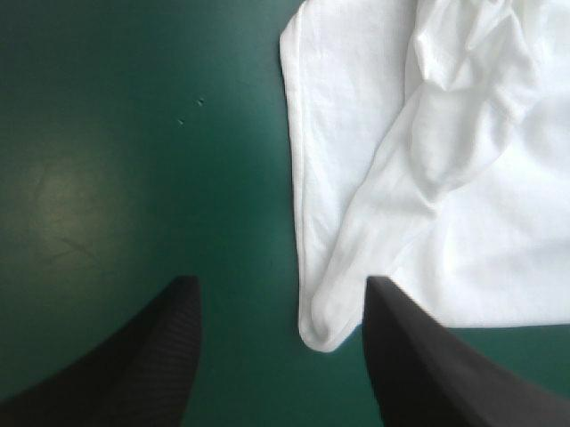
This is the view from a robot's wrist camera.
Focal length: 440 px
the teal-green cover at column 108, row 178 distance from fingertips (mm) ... 138
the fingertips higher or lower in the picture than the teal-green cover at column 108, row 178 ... lower
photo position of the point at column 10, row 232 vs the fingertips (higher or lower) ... higher
